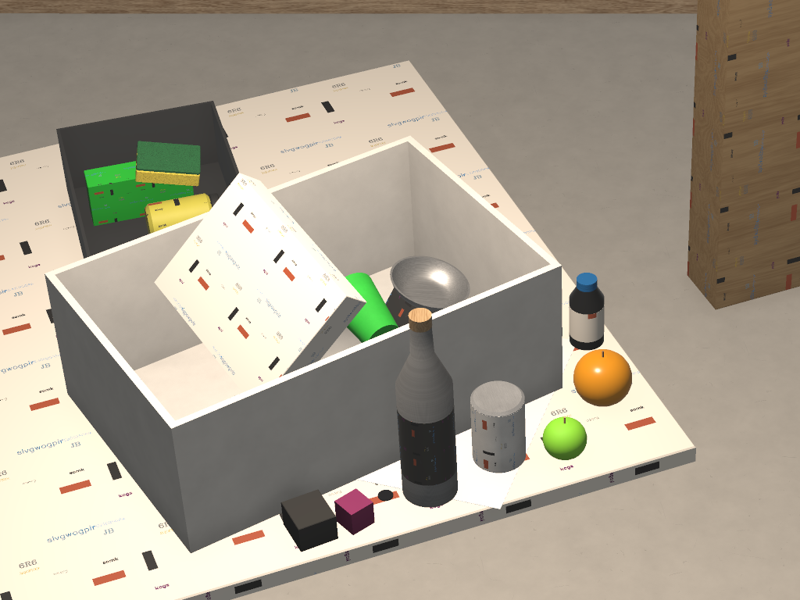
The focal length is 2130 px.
The estimated depth of the box at (309, 520) from the camera is 2.81 metres.
The range from the camera to the bowl at (429, 282) is 3.06 metres.
Of the spot at (616, 68) and the bottle at (587, 313), the one sitting further away is the spot at (616, 68).
Looking through the camera, the spot at (191, 256) is about 2.99 metres away.
The cube at (355, 512) is at a depth of 2.83 metres.
